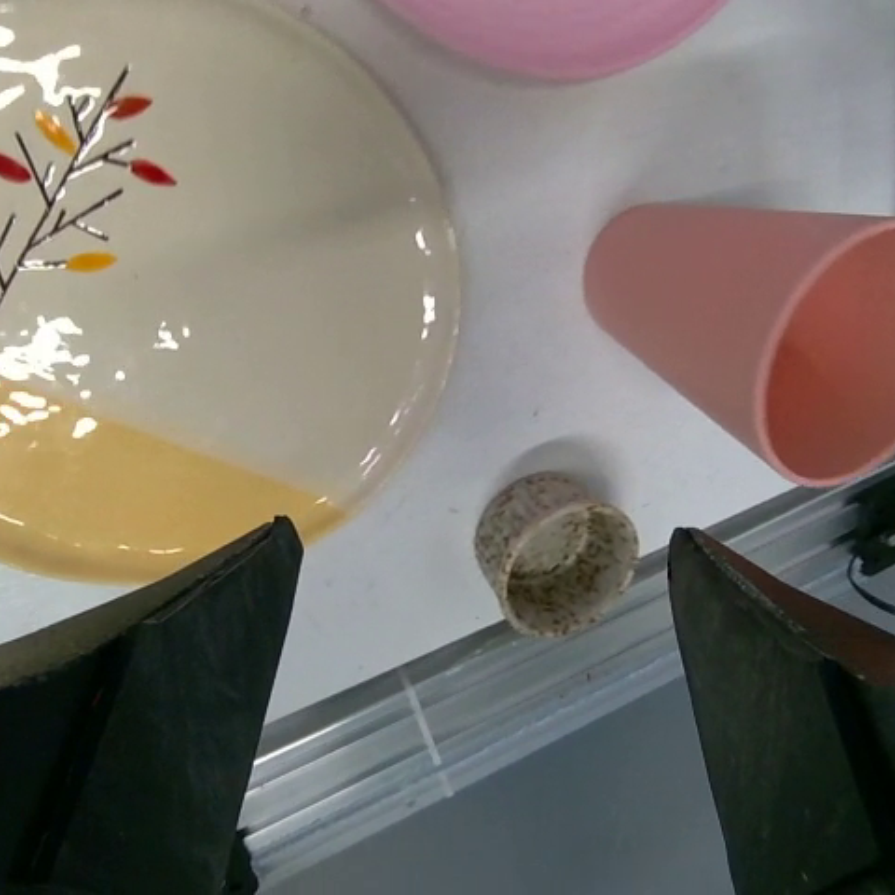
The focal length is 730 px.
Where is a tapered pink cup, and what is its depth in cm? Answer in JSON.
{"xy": [808, 327], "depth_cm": 28.6}
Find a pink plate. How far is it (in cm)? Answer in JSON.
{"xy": [539, 38], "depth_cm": 25.7}
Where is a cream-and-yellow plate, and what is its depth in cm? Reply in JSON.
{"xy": [187, 280], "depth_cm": 24.7}
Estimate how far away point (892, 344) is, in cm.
25.7
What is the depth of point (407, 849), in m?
0.426
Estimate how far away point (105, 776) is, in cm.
8.0
